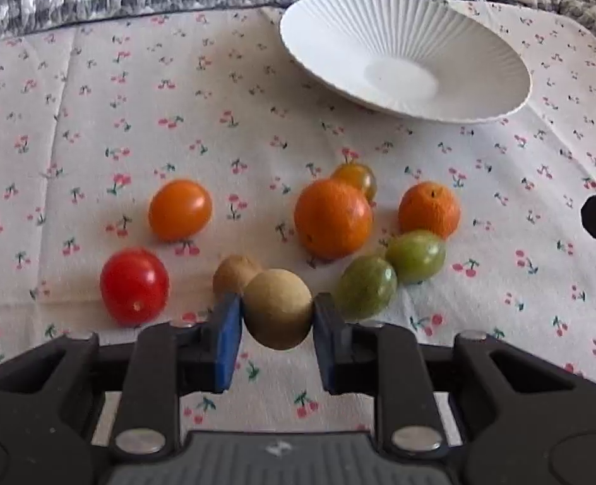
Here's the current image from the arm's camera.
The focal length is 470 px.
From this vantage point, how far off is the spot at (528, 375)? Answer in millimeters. Around 82mm.
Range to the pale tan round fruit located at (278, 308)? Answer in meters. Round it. Around 0.14m.
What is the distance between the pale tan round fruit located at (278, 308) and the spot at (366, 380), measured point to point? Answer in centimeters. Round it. Around 4cm.
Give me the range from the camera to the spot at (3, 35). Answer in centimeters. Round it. Around 38cm.
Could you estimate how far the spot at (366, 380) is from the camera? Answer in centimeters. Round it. Around 11cm.
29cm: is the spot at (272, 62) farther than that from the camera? Yep.
